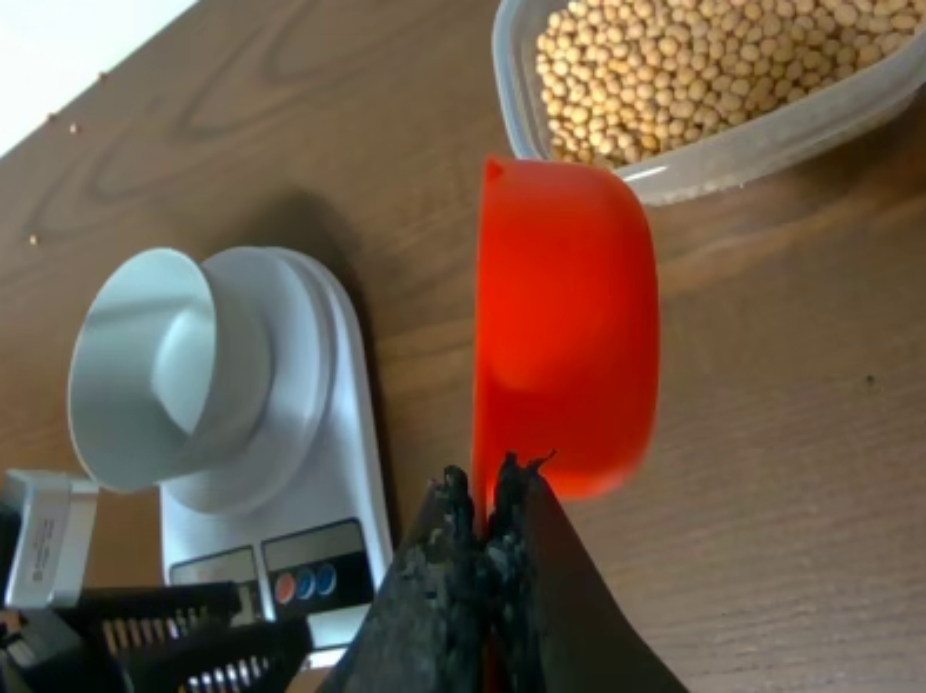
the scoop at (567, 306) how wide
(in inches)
1.1 inches
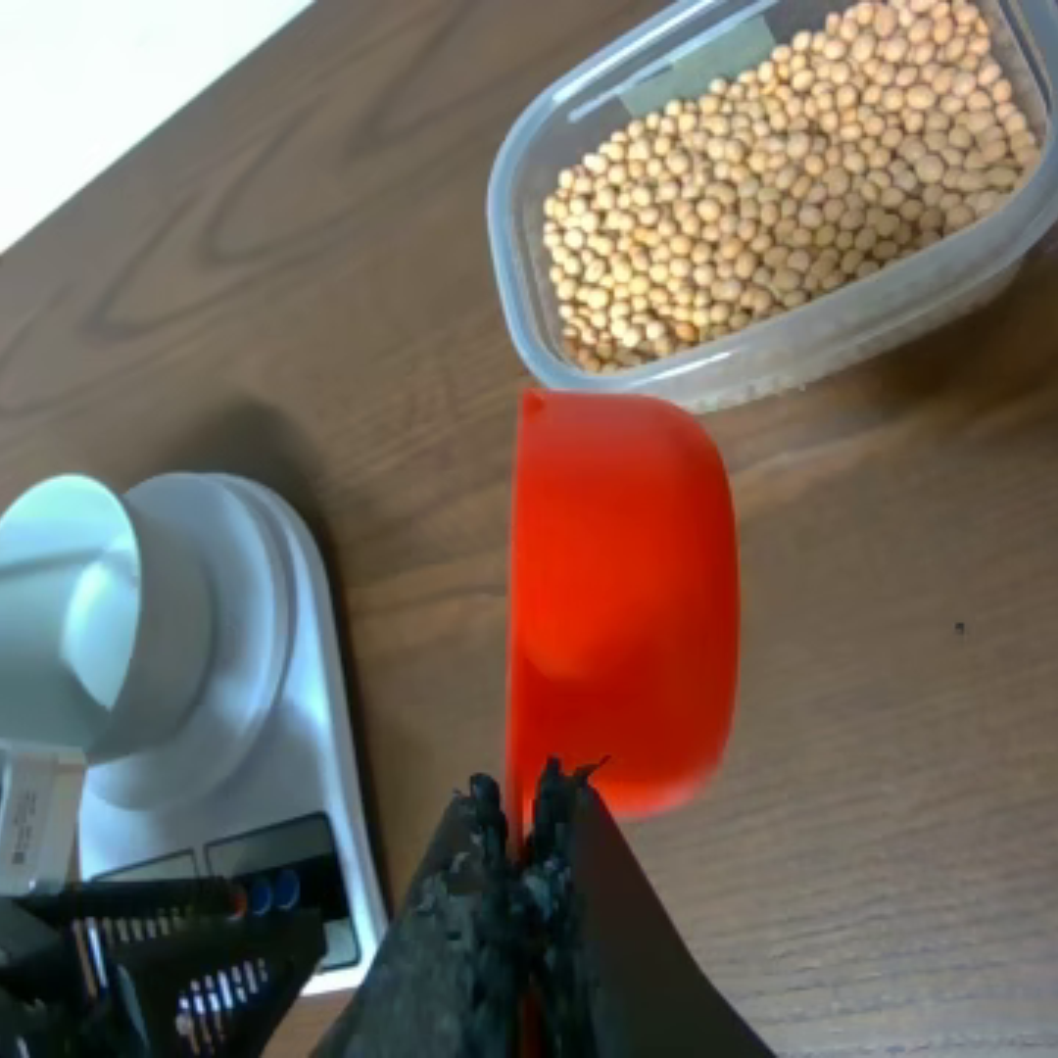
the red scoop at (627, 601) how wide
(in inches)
1.1 inches
